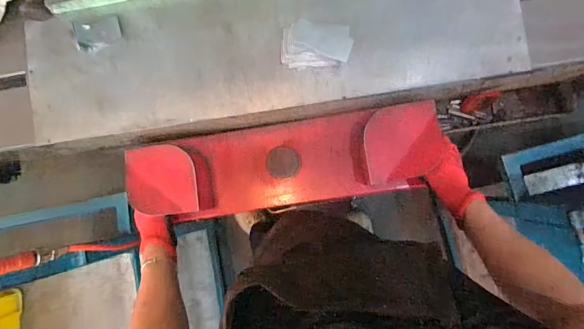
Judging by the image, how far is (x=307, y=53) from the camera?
54.4cm

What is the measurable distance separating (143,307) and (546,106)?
0.86 meters

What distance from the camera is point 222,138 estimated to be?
0.69 m

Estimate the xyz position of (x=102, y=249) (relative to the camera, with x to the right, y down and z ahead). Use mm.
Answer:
(-354, 159, 681)

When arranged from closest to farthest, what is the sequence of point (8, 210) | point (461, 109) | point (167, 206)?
point (167, 206) < point (461, 109) < point (8, 210)

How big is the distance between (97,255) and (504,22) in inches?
31.60

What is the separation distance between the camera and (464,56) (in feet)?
1.86

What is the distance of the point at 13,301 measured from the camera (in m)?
0.81

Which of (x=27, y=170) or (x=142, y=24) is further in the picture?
(x=27, y=170)

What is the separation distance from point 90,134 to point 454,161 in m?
0.61

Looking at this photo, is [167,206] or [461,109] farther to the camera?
[461,109]

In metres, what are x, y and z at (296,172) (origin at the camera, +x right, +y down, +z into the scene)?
(0.008, 0.016, 0.681)

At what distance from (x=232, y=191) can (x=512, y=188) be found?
0.60 metres

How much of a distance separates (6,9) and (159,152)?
1.201 ft

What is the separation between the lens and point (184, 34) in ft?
1.99

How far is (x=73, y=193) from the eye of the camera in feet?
6.32

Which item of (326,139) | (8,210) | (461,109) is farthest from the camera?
(8,210)

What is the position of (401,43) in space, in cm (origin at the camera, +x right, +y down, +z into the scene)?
(17.5, -19.4, 58.2)

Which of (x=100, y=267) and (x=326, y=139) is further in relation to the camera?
(x=100, y=267)

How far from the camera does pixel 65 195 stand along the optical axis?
1897 mm

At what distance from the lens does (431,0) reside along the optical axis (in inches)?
22.82

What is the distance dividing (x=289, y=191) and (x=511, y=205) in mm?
493

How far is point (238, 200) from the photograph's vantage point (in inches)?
26.79
